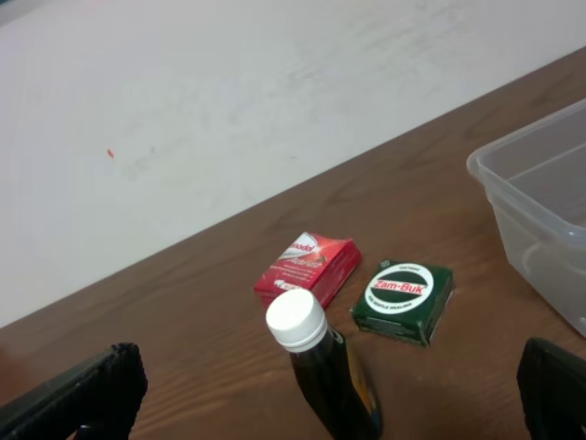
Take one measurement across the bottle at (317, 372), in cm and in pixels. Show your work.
Physical size ≈ 3.6 cm
Opposite edges: (298, 382), (353, 354)
Apparent size = √((353 - 298)² + (382 - 354)²) = 62 px
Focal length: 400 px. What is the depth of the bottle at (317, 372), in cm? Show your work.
Depth = focal length × physical size / apparent size = 400 × 3.6 / 62 = 23.2 cm
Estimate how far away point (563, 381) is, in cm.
7.8
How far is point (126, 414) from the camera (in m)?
0.09
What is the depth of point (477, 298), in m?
0.31
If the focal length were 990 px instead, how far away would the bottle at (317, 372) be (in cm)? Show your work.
Depth = focal length × physical size / apparent size = 990 × 3.6 / 62 = 57.5 cm
